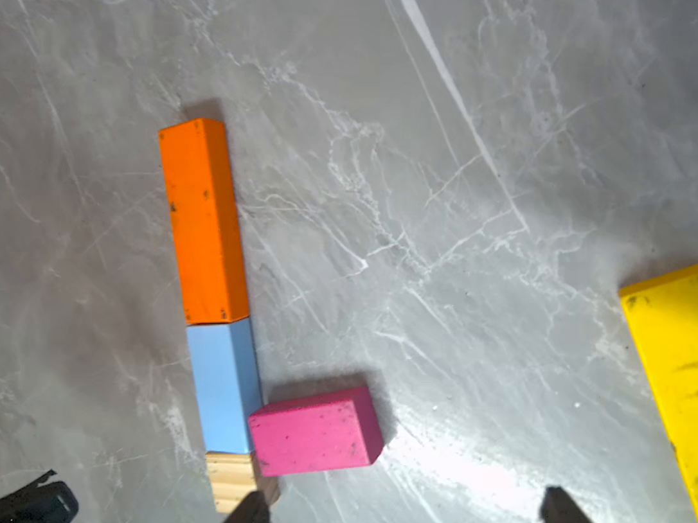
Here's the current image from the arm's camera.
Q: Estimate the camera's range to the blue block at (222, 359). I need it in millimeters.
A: 207 mm.
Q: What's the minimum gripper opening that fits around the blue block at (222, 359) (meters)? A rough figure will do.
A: 0.03 m.
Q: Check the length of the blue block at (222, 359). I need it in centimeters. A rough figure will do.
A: 6 cm.
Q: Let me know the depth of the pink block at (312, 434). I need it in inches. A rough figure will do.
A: 8 in.
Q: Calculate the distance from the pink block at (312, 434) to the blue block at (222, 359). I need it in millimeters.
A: 56 mm.
